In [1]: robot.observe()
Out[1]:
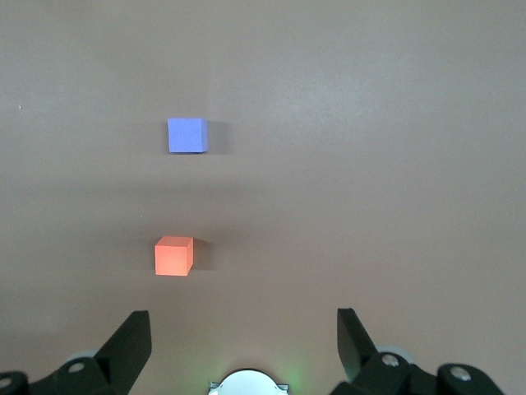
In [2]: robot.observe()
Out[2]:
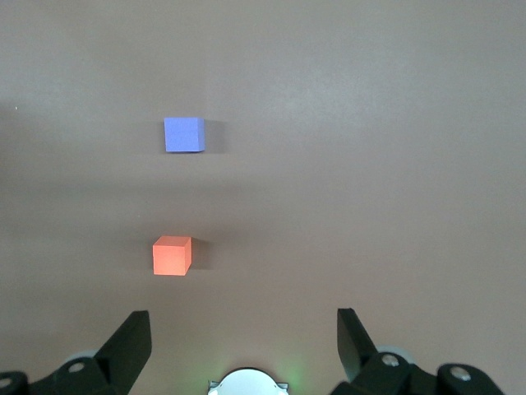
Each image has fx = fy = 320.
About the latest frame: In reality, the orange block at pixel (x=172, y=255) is 7.8 centimetres wide.
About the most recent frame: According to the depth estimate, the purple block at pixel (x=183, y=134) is 56.6 centimetres from the camera.
